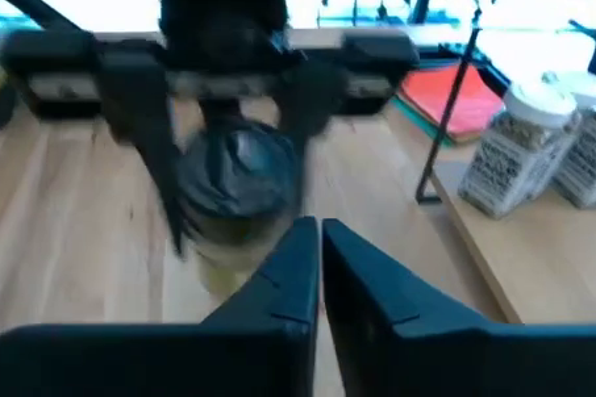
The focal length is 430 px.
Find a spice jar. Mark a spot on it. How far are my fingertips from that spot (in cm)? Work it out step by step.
Where the fingertips would meet: pixel (321, 234), depth ≈ 10.9 cm
Spice jar: pixel (522, 136), depth ≈ 30.6 cm
Ahead = object depth − fingertip depth = 30.6 − 10.9 = 19.7 cm
Right of the fingertips ≈ 16.5 cm
Down from the fingertips ≈ -3.7 cm
Total distance = √(ahead² + right² + down²) = √(19.7² + 16.5² + (-3.7)²) = 26.0 cm
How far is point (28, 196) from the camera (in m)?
0.404
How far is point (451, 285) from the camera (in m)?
0.356
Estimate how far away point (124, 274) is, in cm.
34.6
